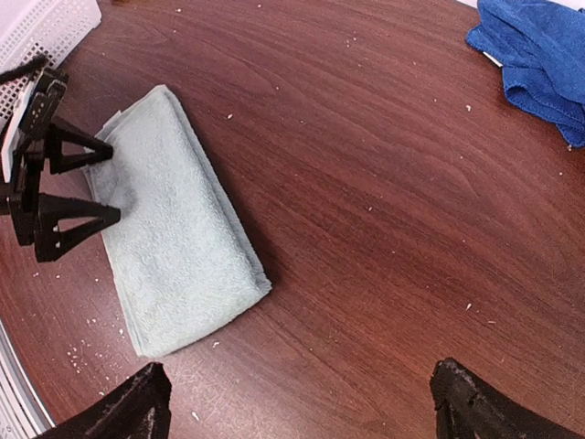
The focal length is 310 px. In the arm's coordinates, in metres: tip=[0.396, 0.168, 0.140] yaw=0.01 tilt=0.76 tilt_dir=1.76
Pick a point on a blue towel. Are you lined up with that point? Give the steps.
Blue towel: at (535, 37)
Where the gripper would land if it went straight down: (331, 349)
Gap right in the image ≈ 0.220 m
Gap up in the image ≈ 0.245 m
Image right, in the arm's axes = (cos(yaw), sin(yaw)) = (cos(0.01), sin(0.01)) = (1.000, 0.010)
Image up, in the arm's axes = (-sin(yaw), cos(yaw)) = (-0.010, 1.000)
Move = gap right × image right + gap up × image up = 0.220 × (1.000, 0.010) + 0.245 × (-0.010, 1.000) = (0.218, 0.247) m
New position = tip + move = (0.396, 0.168) + (0.218, 0.247) = (0.614, 0.415) m
Distance to move = √(0.218² + 0.247²) = 0.329 m
Lined up (within 0.02 m)? 0.329 ≥ 0.02, so no
